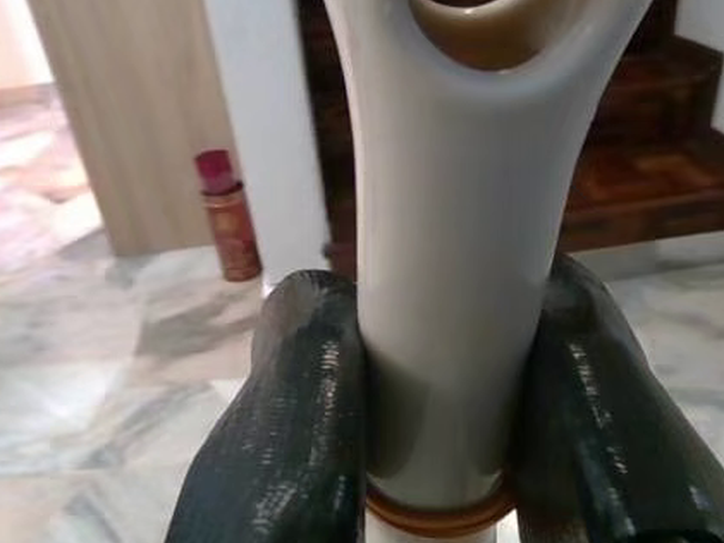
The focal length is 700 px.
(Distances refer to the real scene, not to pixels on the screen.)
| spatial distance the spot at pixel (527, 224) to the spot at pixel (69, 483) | 48.4 inches |
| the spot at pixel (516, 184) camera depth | 2.5 inches |
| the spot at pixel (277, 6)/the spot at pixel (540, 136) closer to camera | the spot at pixel (540, 136) |
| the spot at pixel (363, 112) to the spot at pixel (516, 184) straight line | 0.6 inches |
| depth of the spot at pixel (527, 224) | 2.7 inches |
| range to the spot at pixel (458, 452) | 3.3 inches |
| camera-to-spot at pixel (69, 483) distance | 45.1 inches |
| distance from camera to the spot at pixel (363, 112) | 2.5 inches |
